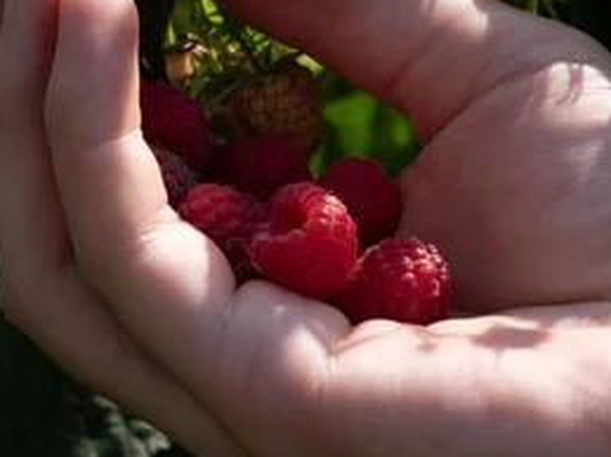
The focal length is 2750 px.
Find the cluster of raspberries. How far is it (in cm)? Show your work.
Location: (291, 203)
Edge pixels: (142, 85), (444, 316)
Size in pixels = √((444 − 142)² + (316 − 85)²) = 380 px
Actual size ≈ 5.4 cm
Distance = focal length × actual size / size in pixels = 2750 × 5.4 / 380 = 39.1 cm
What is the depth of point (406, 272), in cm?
38.8
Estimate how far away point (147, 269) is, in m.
0.366
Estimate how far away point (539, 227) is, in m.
0.406
